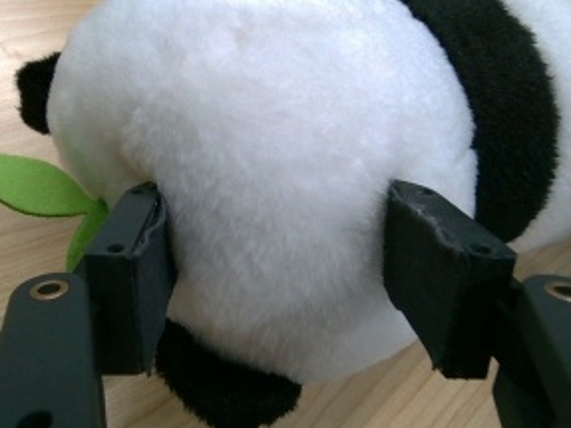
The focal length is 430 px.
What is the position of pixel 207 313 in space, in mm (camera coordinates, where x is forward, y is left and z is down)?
(98, 18, 23)

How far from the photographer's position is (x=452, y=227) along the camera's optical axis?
7.7cm

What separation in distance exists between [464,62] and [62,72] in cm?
10.7

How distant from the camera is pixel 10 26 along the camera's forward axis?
227 mm

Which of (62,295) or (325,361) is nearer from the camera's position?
(62,295)

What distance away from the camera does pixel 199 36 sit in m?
0.102

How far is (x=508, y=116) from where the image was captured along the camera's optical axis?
132 mm

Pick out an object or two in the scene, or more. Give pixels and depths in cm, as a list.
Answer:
- green felt leaf [24, 182]: 16.5 cm

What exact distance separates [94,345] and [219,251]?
1.42 inches

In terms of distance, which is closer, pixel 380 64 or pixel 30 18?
pixel 380 64

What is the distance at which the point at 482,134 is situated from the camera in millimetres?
129

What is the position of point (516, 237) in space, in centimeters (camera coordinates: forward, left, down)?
(14.9, -7.4, 0.8)

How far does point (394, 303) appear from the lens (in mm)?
91

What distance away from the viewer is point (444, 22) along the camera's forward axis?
0.415ft

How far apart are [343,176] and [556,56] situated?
0.098 meters

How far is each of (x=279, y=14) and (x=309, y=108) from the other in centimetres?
2.6

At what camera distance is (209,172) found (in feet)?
0.297

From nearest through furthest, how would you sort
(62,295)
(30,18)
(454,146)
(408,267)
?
(62,295) < (408,267) < (454,146) < (30,18)
